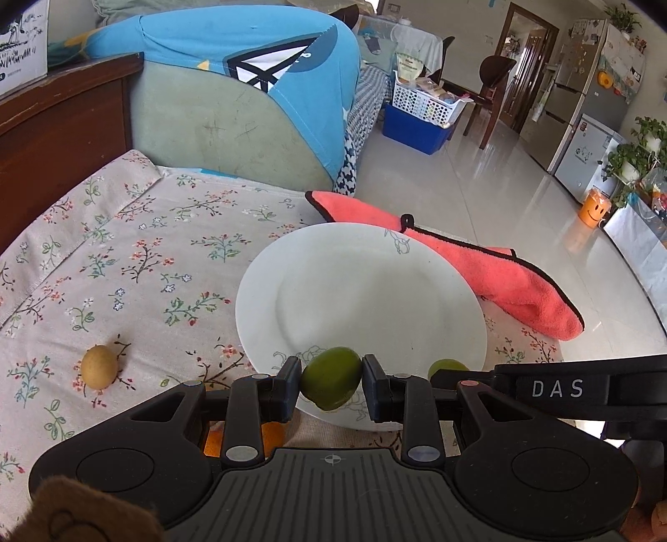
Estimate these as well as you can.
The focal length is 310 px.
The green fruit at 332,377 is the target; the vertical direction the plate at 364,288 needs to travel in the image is down.
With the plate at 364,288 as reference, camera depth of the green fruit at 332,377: closer.
